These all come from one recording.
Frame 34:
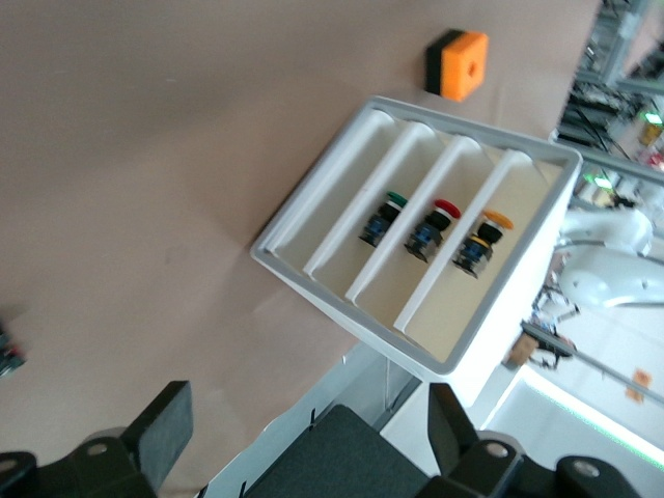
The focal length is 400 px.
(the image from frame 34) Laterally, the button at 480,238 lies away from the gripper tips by 0.18 m to the right.
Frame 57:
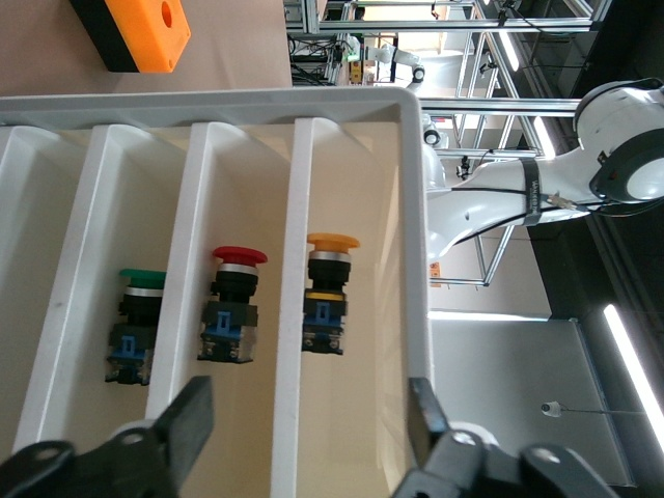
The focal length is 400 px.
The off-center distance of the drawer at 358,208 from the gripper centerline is 0.03 m to the right.
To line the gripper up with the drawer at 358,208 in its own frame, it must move 0.08 m up.
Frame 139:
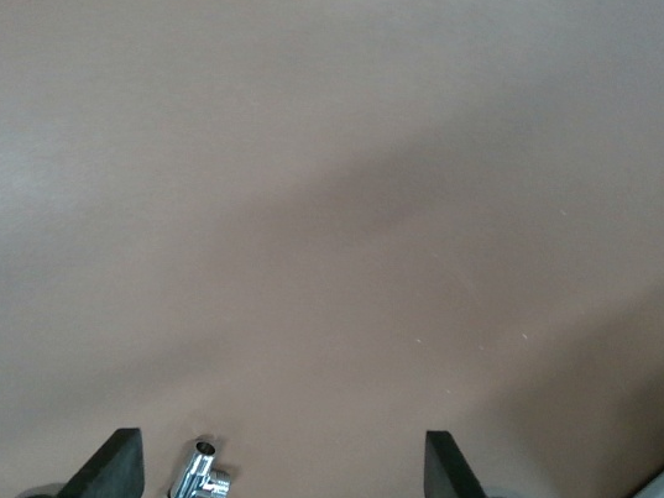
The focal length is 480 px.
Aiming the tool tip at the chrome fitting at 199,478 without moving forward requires 0.07 m to the left and 0.10 m down.
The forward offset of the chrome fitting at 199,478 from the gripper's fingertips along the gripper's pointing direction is 0.16 m.
